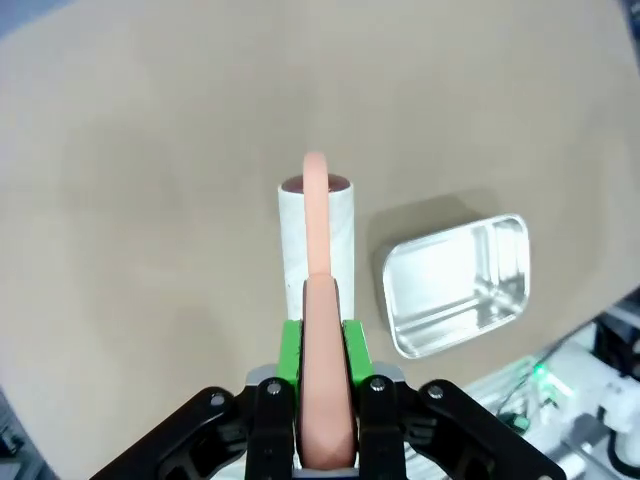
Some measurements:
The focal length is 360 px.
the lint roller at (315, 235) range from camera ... 16.0 centimetres
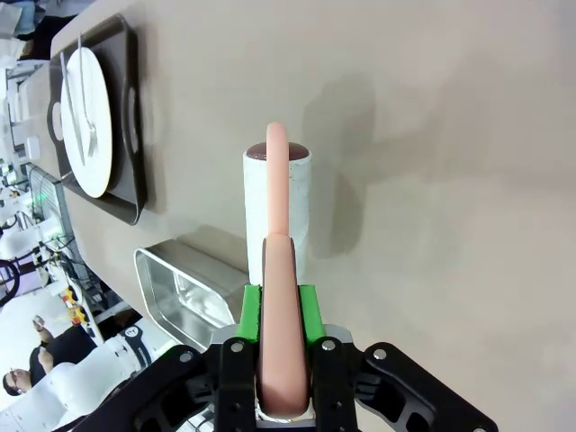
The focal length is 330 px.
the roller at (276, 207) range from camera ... 17.2 centimetres
